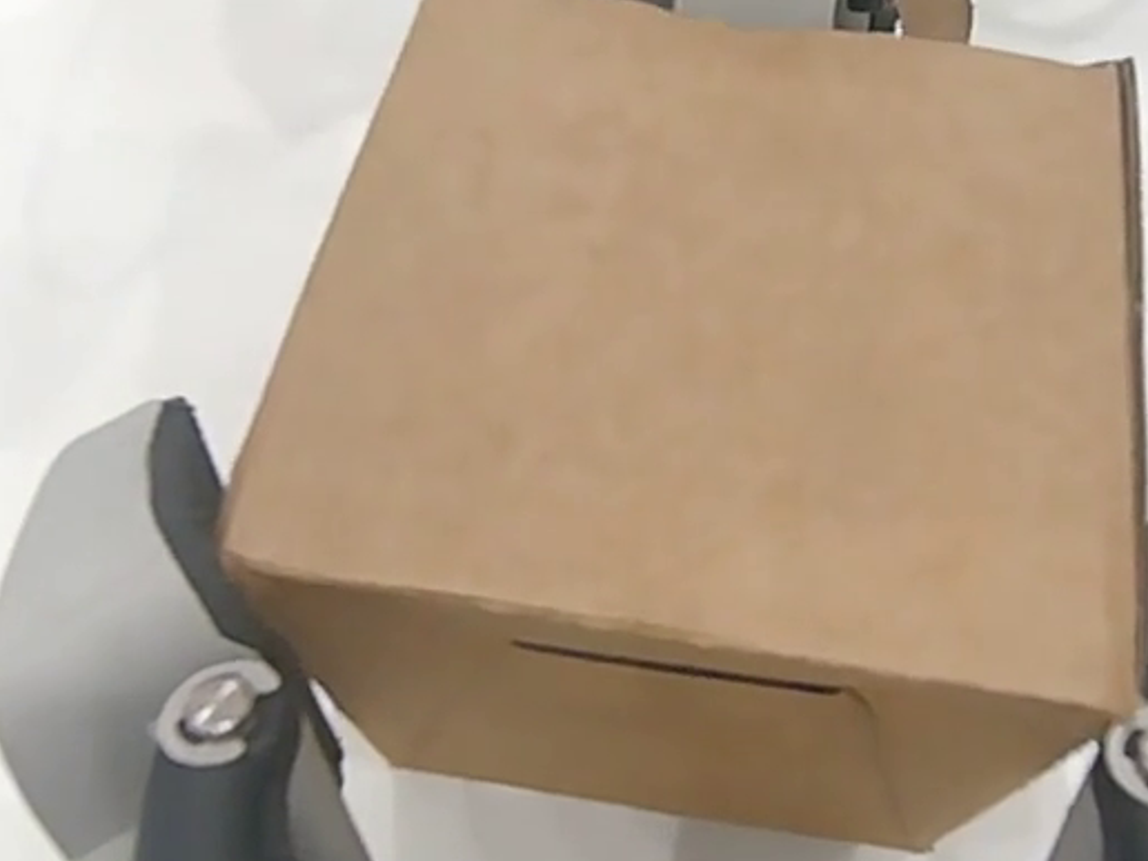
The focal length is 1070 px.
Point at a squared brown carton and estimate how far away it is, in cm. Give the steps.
Position in the image: (695, 446)
Edges: (315, 266), (1144, 544)
Span in the image = sqrt((1144 - 315)^2 + (544 - 266)^2) = 874 px
True span: about 7.7 cm
Depth = focal length * true span / span in the image = 1070 * 7.7 / 874 = 9.4 cm
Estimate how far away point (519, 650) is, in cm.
9.7
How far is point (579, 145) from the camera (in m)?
0.108
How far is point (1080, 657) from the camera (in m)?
0.083
